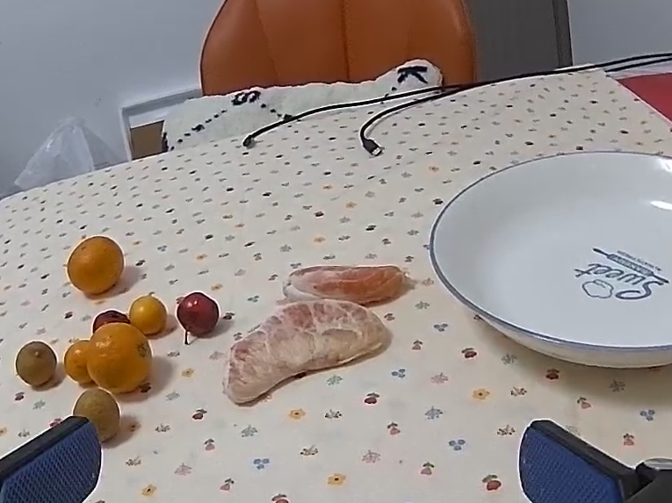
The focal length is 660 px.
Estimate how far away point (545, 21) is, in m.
1.817
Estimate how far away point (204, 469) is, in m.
0.300
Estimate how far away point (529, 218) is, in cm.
40.2
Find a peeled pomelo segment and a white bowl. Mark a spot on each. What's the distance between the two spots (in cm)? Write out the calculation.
Peeled pomelo segment: pixel (320, 283), depth ≈ 38.6 cm
White bowl: pixel (612, 259), depth ≈ 36.3 cm
Difference in the image plane ≈ 17.5 cm
Depth difference = 38.6 - 36.3 = 2.3 cm
Total distance = sqrt(difference in the image plane^2 + depth difference^2) = sqrt(17.5^2 + 2.3^2) = 17.7 cm
